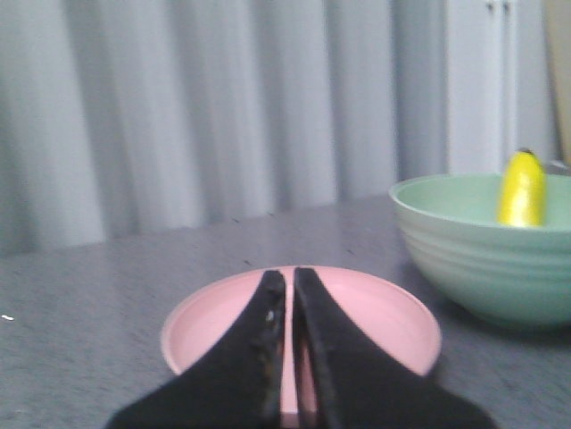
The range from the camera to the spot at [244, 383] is 0.06 metres.
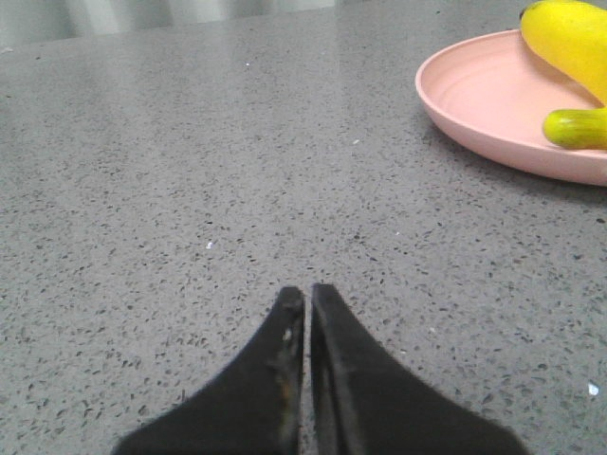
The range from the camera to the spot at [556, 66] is 0.31 metres.
